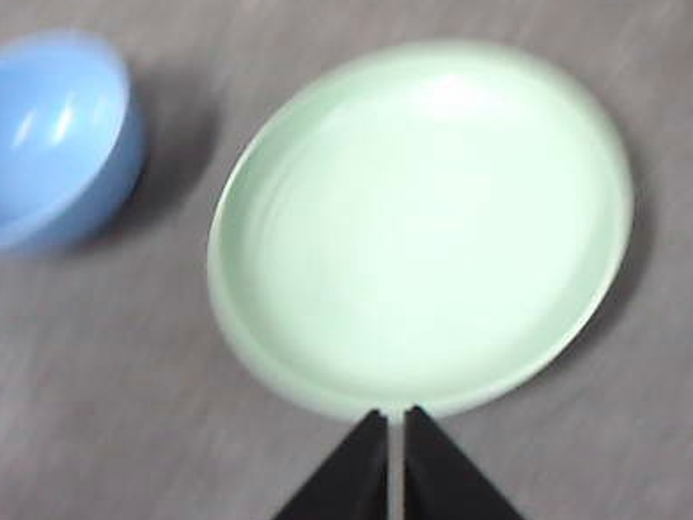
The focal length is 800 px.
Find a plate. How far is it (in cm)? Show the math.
Pixel: (424, 224)
Opposite edges: (210, 231), (630, 231)
Span in the image = 630 - 210 = 420 px
Real span ≈ 19.9 cm
Distance from the camera = focal length · real span / span in the image = 800 · 19.9 / 420 = 37.9 cm
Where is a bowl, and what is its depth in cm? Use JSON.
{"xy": [25, 144], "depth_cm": 47.8}
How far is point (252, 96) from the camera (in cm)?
47.4
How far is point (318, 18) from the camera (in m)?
0.49
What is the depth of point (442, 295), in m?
0.38
